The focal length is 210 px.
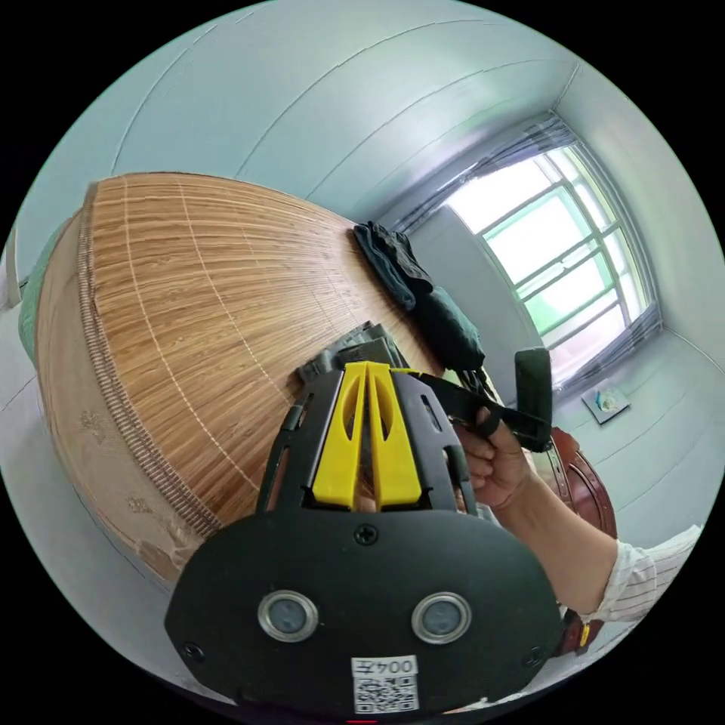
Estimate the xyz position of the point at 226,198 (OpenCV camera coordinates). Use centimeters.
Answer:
(-20.1, -24.7, 21.1)

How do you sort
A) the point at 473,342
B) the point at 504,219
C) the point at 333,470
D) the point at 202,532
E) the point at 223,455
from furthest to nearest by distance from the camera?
1. the point at 504,219
2. the point at 473,342
3. the point at 223,455
4. the point at 202,532
5. the point at 333,470

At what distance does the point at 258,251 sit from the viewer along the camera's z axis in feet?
0.82

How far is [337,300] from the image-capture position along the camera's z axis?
1.234 ft

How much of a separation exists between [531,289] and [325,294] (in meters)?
2.72

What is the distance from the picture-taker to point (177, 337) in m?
0.14

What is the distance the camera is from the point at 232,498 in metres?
0.12

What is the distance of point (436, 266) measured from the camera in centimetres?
226.4

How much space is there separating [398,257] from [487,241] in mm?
2219

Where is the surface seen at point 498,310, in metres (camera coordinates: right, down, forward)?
(1.565, -0.679, 2.168)

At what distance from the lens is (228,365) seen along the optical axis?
0.544 feet

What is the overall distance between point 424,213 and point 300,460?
8.669 ft

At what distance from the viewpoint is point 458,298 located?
2305 millimetres

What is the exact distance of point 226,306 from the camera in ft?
0.61

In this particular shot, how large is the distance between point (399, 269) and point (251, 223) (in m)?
0.46

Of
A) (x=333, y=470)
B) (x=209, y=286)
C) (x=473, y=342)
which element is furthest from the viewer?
(x=473, y=342)

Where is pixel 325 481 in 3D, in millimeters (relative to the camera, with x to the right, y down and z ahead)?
(-13, 37, 64)

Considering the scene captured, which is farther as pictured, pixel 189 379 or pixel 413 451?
pixel 189 379

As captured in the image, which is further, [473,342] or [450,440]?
[473,342]

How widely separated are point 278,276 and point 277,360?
13.4cm

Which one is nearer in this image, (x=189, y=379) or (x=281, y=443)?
(x=281, y=443)

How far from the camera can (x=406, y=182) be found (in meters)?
1.66

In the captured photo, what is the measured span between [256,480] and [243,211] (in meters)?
0.35
